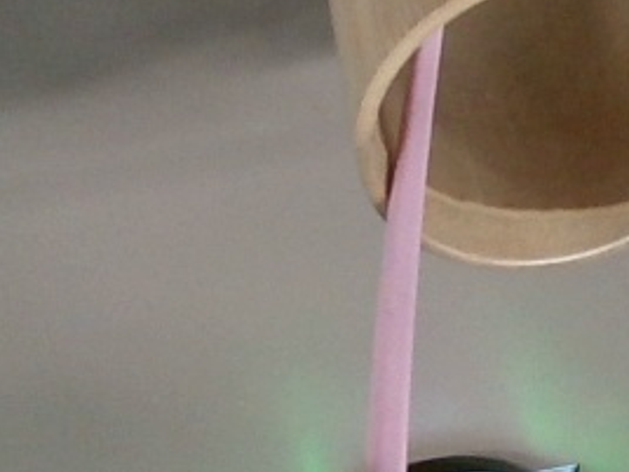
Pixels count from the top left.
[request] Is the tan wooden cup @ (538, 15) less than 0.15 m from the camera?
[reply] No
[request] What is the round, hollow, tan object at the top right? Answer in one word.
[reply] Cup
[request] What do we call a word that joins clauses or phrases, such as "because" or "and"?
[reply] A word that joins clauses or phrases is called a conjunction.
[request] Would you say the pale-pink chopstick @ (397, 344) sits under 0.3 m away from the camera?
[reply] Yes
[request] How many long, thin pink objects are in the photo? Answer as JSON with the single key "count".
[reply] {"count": 1}
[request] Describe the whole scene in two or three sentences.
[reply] A tan, wooden-looking cup enters from the top right with its open rim visible, and a long, thin pink stick extends from inside it down to the bottom edge. The background is a plain grey surface with faint green patches near the bottom. Part of a dark object shows at the bottom edge.
